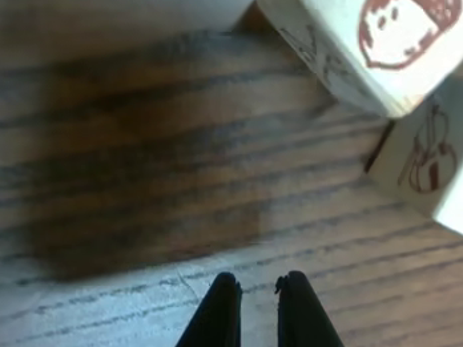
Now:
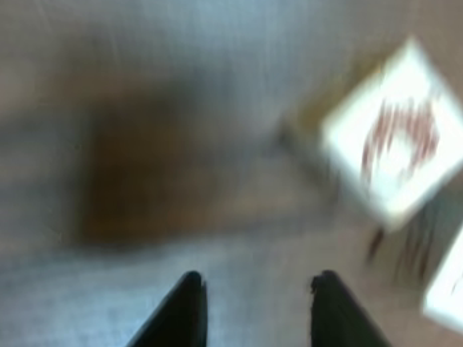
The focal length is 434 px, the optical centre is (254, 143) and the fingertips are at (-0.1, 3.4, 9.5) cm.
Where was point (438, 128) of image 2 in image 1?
out of view
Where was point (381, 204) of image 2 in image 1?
[384, 94]
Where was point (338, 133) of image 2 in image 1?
[326, 3]
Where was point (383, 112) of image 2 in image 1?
out of view
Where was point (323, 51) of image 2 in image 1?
out of view
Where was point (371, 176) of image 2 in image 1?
[370, 58]
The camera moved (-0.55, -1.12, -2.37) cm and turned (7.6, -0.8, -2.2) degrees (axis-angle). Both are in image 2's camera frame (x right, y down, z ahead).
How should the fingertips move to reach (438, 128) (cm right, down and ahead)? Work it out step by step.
In image 1: out of view, so can't triangulate
Estimated depth ≈ 9.9 cm
Right of the camera = (x − centre x) × depth ÷ focal length = (438 − 254) × 9.9 ÷ 434 = 4.2 cm
Down from the camera = (y − centre y) × depth ÷ focal length = (128 − 143) × 9.9 ÷ 434 = -0.3 cm
From the fingertips = (right, down, depth) − fingertips = (4.2, -0.3, 9.9) − (-0.1, 3.4, 9.5) = (4.3, -3.7, 0.4) cm
Between the fingers? no
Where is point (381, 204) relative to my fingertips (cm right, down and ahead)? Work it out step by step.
In image 1: (384, 94)
Lens distortion: small
Corrected for the turn = (384, 94) rotated by (-7.6, 0.8, 2.2) degrees = (391, 157)
Parallax in y = 157 − 204 = -47 px
Pixels from centre = 157 − 143 = 14 px
Depth = (focal length × move down − pixels from centre × move ahead) ÷ parallax = (434 × (-1.12) − 14 × (-2.37)) ÷ (-47) = (-486.08 − (-33.18)) ÷ (-47) = -452.9 ÷ (-47) = 9.6 cm
Right of the camera = (x − centre x) × depth ÷ focal length = (381 − 254) × 9.6 ÷ 434 = 2.8 cm
Down from the camera = (y − centre y) × depth ÷ focal length = (204 − 143) × 9.6 ÷ 434 = 1.3 cm
From the fingertips = (right, down, depth) − fingertips = (2.8, 1.3, 9.6) − (-0.1, 3.4, 9.5) = (2.9, -2.1, 0.1) cm
Between the fingers? maybe
